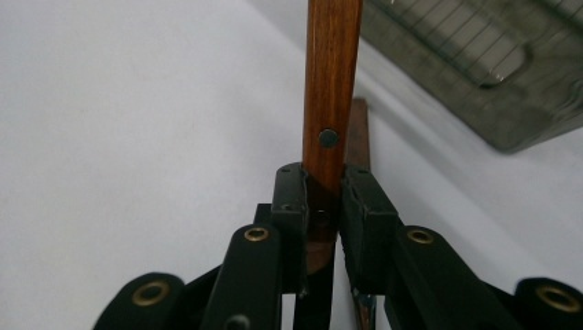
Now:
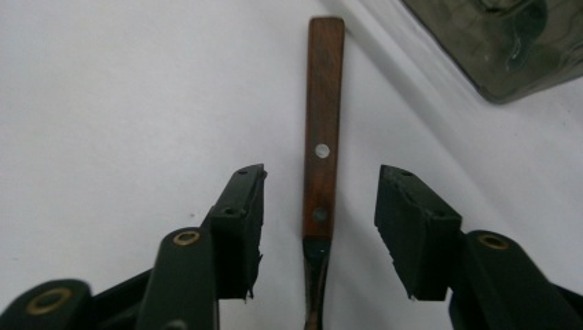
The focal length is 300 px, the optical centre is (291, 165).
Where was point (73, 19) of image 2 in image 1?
[153, 117]
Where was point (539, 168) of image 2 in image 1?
[559, 207]
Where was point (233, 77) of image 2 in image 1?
[278, 151]
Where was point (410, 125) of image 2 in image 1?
[432, 178]
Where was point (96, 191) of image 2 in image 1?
[172, 254]
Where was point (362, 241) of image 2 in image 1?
hidden
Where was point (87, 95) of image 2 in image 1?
[163, 174]
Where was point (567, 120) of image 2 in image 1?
[575, 162]
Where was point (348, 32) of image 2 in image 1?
[370, 107]
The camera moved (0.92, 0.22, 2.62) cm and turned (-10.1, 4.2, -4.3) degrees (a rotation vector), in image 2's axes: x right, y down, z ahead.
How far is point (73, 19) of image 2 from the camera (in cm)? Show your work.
In image 1: (153, 117)
Lens distortion: small
Corrected for the turn = (153, 117) rotated by (10.1, -4.2, 4.3) degrees = (124, 45)
Shift in x = 124 - 73 = 51 px
Pixels from centre = 124 - 291 = -167 px
Depth = (focal length · move right - pixels from centre · move ahead) / shift = (300 · 0.92 - (-167) · 2.62) / 51 = (276 - (-437.54)) / 51 = 713.54 / 51 = 14.0 cm
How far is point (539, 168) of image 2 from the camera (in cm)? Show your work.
In image 1: (559, 207)
Lens distortion: small
Corrected for the turn = (559, 207) rotated by (10.1, -4.2, 4.3) degrees = (517, 171)
Shift in x = 517 - 539 = -22 px
Pixels from centre = 517 - 291 = 226 px
Depth = (focal length · move right - pixels from centre · move ahead) / shift = (300 · 0.92 - 226 · 2.62) / (-22) = (276 - 592.12) / (-22) = -316.12 / (-22) = 14.4 cm
